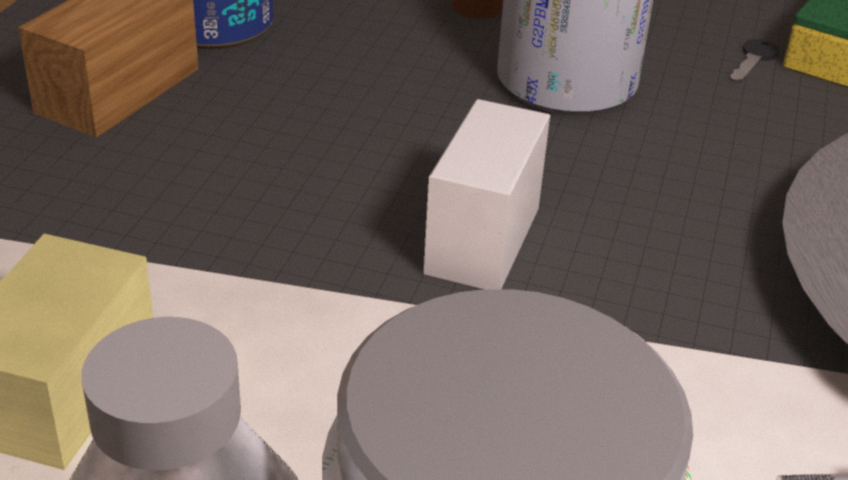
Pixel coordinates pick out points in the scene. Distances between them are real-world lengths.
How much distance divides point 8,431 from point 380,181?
0.213 m

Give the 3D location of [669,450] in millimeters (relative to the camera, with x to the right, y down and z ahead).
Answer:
(47, 40, 230)

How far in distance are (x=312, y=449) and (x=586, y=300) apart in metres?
0.137

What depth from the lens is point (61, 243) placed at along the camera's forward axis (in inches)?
17.56

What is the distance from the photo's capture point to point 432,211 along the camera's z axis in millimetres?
486

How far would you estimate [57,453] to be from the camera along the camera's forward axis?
409 millimetres

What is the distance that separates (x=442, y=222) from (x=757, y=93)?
23.9 centimetres

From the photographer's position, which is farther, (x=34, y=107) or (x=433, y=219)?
(x=34, y=107)

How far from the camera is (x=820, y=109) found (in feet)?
2.065

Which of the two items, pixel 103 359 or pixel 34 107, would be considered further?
pixel 34 107

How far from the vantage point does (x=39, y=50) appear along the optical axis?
0.566m

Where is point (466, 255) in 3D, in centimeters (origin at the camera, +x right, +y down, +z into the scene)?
(1.7, 0.6, 49.3)

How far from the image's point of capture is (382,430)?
231 mm

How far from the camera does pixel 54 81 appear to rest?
1.879ft

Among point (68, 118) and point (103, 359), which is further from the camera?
point (68, 118)

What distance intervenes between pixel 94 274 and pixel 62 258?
0.62 inches

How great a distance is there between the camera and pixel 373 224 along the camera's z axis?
53.3cm
